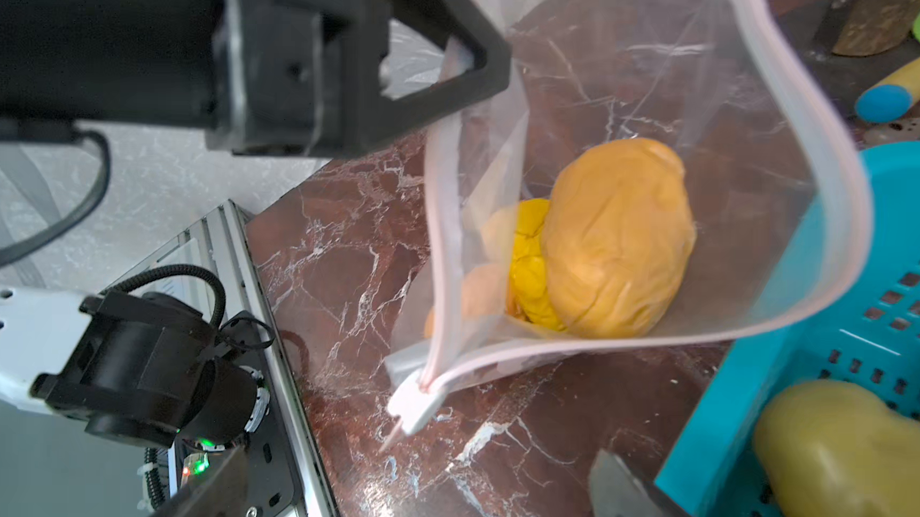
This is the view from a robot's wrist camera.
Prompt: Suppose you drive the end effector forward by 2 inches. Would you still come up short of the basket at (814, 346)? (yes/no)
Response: yes

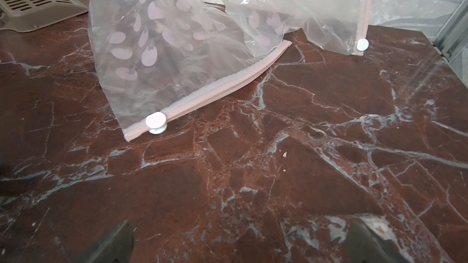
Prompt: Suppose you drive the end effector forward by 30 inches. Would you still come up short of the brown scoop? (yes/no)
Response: no

